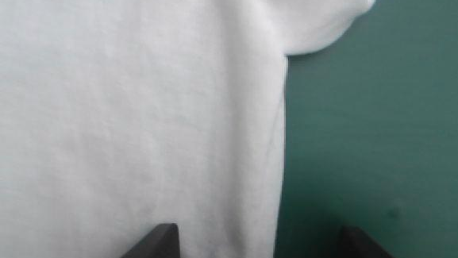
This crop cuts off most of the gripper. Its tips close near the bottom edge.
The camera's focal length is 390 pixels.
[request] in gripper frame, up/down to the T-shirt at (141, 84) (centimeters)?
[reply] 5.1 centimeters up
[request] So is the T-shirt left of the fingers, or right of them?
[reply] left
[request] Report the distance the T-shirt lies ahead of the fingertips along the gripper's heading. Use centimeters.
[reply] 0.9 centimeters
